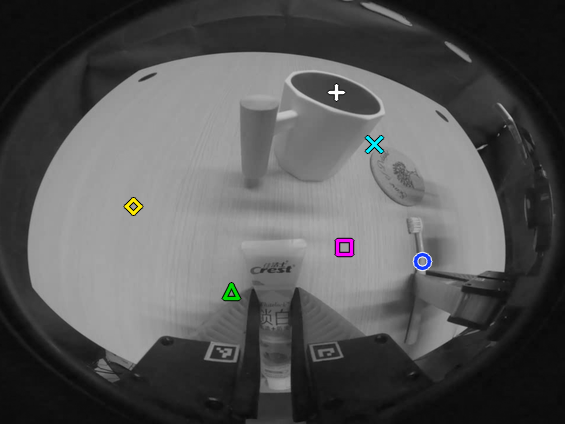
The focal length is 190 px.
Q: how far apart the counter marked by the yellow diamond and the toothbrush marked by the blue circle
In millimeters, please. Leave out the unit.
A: 310
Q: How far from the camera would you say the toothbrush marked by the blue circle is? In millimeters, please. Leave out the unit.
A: 156
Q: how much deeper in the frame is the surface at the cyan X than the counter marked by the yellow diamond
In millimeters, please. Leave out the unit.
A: 67
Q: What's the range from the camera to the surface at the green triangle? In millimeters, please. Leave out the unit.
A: 135
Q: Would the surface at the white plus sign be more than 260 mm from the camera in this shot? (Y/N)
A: N
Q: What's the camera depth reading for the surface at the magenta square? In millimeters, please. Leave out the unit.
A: 160
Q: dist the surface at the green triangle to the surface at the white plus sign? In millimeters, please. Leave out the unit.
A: 218
